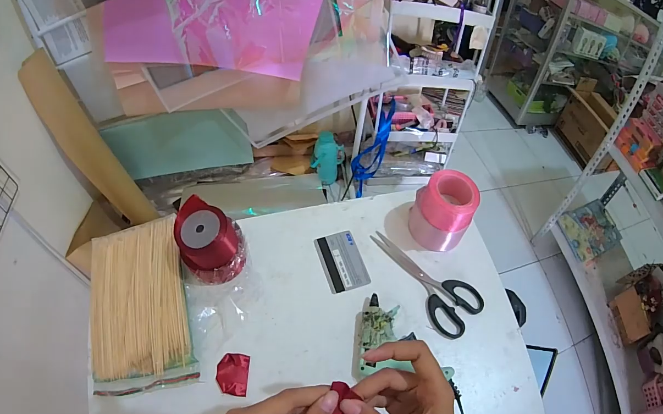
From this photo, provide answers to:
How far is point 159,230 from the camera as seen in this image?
0.445m

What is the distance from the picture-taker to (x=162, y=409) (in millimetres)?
309

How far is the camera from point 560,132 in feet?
5.477

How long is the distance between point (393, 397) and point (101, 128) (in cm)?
119.0

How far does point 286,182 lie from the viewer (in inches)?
54.83

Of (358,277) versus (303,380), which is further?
(358,277)

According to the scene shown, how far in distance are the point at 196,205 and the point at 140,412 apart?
0.267 metres

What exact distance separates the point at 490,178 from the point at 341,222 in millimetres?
1252

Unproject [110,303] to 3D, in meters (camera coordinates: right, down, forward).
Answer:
(-0.292, 0.122, 0.366)

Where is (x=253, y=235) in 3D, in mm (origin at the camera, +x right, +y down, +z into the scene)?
(-108, 38, 460)

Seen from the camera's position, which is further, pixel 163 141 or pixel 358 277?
pixel 163 141

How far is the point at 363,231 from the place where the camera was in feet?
1.554

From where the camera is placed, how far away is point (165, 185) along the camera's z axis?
1.302m

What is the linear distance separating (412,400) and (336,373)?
165 mm

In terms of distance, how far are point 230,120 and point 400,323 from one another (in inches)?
33.07

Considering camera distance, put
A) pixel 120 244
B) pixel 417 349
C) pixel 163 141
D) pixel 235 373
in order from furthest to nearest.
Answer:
1. pixel 163 141
2. pixel 120 244
3. pixel 235 373
4. pixel 417 349

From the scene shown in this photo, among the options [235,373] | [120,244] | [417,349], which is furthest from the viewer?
[120,244]

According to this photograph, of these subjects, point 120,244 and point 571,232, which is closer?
point 120,244

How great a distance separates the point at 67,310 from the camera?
69.7 cm

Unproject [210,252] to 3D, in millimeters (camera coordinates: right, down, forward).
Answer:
(-137, 50, 365)

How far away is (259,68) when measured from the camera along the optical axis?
33.10 inches

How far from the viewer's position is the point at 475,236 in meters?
0.478

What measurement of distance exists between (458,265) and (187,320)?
36.8 centimetres
